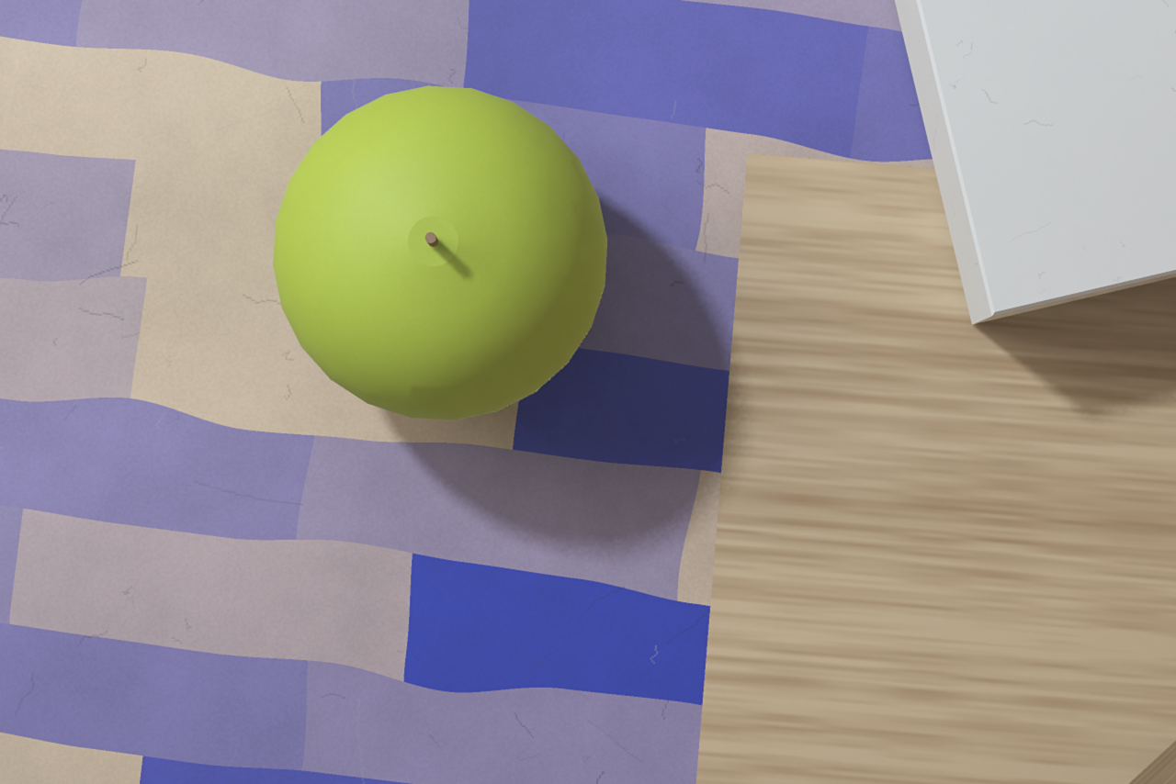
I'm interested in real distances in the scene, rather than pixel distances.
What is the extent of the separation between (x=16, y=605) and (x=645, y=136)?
197mm

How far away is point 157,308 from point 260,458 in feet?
0.15

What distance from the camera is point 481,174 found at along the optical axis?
67.1 centimetres

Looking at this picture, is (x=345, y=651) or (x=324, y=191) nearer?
(x=324, y=191)

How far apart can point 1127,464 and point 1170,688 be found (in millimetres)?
57

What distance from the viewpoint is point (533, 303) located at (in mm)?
674

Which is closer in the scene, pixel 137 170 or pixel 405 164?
pixel 405 164

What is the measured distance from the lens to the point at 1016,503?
2.423 ft

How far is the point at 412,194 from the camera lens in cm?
66.9

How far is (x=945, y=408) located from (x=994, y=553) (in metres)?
0.04

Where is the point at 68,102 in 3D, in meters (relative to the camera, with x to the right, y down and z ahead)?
(-0.131, -0.073, 0.742)

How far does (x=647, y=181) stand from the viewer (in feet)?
2.43

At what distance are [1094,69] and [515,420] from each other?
0.17m

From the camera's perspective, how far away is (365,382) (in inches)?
26.98

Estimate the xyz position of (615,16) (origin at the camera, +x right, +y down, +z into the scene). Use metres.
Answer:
(0.007, -0.095, 0.743)

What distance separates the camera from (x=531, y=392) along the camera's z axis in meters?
0.70

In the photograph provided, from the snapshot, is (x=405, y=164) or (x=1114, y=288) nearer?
(x=405, y=164)

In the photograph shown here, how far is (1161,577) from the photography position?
2.420 feet

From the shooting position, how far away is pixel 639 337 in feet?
2.43

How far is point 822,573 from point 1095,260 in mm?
105

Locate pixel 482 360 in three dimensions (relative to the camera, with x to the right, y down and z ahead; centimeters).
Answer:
(-2.4, -0.7, 67.6)
